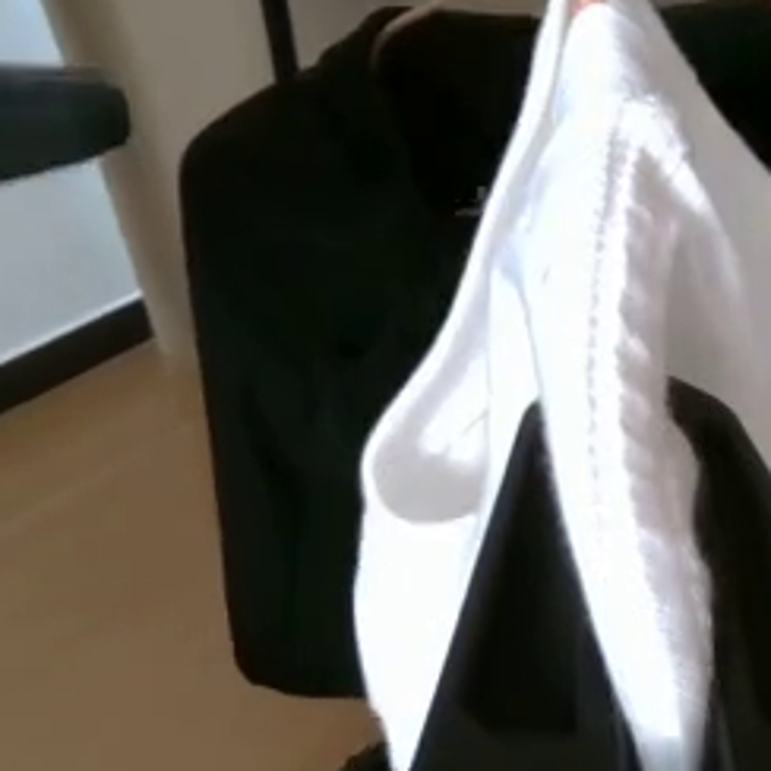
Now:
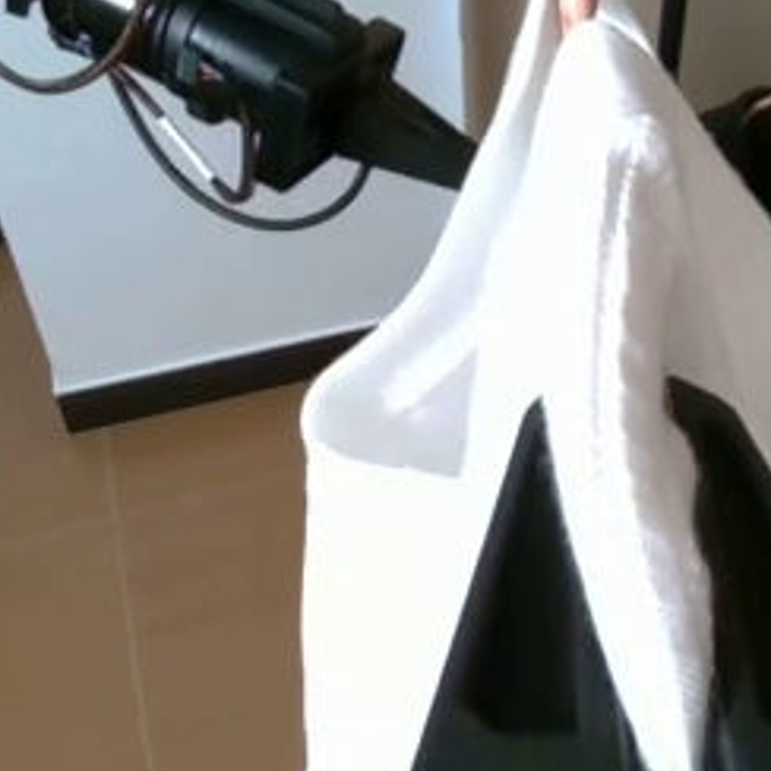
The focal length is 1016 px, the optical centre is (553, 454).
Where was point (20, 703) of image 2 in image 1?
out of view
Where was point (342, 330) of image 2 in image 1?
[8, 358]
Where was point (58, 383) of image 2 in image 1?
out of view
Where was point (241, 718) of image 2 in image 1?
out of view
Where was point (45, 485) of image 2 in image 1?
out of view
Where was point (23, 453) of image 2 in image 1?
out of view
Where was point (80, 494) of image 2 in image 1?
out of view
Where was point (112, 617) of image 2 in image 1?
out of view
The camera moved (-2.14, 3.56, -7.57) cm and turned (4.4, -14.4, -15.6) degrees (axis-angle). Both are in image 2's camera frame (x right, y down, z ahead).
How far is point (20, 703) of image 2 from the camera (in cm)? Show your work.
Same point in image 1: out of view, so can't triangulate
Depth ≈ 144.1 cm
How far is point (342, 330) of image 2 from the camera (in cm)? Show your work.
Same point in image 1: (8, 358)
Lens distortion: small
With the camera's turn undone = (8, 358) rotated by (-4.4, 14.4, 15.6) degrees = (334, 344)
Disparity in y = 344 − 330 = 14 px
Pixels from centre = 344 − 454 = -110 px
Depth = (focal length × move down − pixels from centre × move ahead) / disparity = (1016 × 3.56 − (-110) × (-7.57)) / 14 = (3616.96 − 832.7) / 14 = 2784.26 / 14 = 198.9 cm
